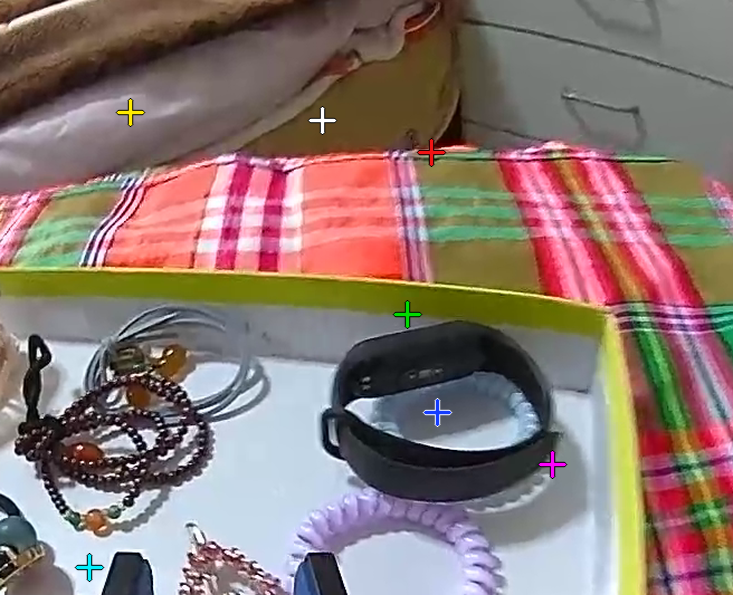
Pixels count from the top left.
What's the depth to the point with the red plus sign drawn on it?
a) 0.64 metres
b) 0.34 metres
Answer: b)
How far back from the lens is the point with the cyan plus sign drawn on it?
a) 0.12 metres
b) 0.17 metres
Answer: b)
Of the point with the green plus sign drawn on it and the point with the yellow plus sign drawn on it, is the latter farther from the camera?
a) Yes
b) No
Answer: a)
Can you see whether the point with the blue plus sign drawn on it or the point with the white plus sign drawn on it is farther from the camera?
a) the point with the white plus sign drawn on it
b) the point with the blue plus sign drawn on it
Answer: a)
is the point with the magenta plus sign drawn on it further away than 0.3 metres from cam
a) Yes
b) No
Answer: b)
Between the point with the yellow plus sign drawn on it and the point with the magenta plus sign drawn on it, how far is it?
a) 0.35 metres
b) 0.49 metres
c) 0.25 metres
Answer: b)
